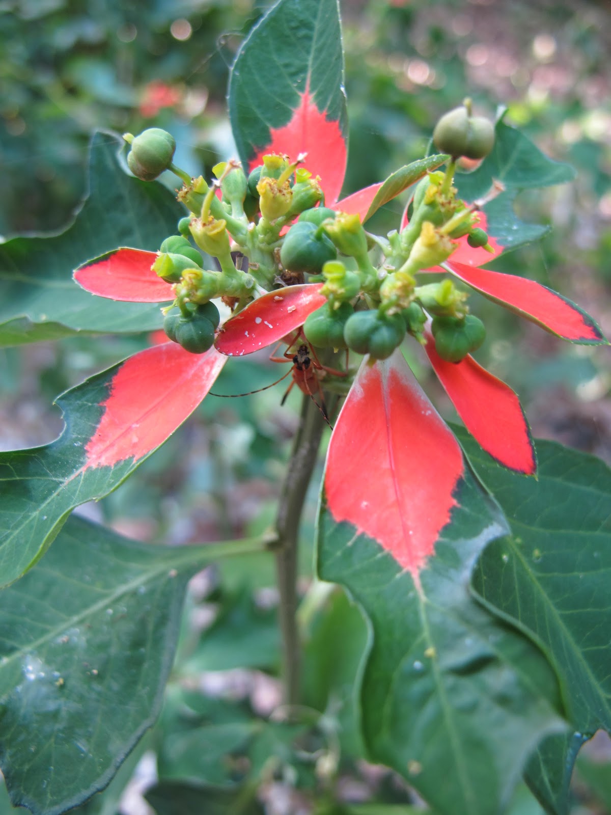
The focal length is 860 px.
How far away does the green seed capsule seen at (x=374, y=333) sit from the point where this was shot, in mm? It's 79 mm away.
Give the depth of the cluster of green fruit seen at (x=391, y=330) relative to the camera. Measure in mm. I'd estimate 79 mm.
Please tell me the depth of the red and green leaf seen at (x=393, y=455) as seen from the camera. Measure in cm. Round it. Looks like 8 cm.
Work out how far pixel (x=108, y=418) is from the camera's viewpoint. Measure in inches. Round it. I'd estimate 4 in.
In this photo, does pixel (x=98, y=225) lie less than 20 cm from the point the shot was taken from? yes
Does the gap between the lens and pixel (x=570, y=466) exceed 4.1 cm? yes
